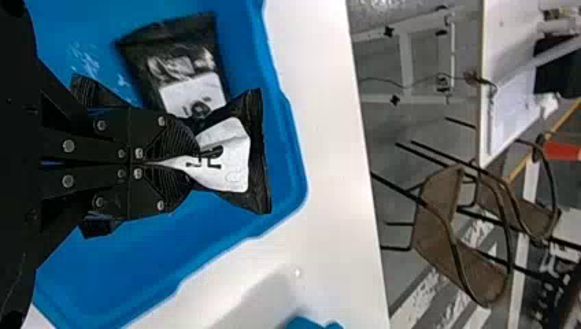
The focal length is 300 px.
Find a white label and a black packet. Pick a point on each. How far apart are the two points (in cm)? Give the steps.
White label: at (192, 96), depth ~ 27.8 cm
Black packet: at (170, 51), depth ~ 26.0 cm
Difference in the image plane ~ 3.9 cm
Depth difference = 27.8 - 26.0 = 1.8 cm
Total distance = sqrt(difference in the image plane**2 + depth difference**2) = sqrt(3.9**2 + 1.8**2) = 4.3 cm
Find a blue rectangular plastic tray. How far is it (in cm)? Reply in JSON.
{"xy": [107, 277], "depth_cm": 25.6}
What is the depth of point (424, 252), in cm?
146.3
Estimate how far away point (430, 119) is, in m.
2.143
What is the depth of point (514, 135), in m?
1.118
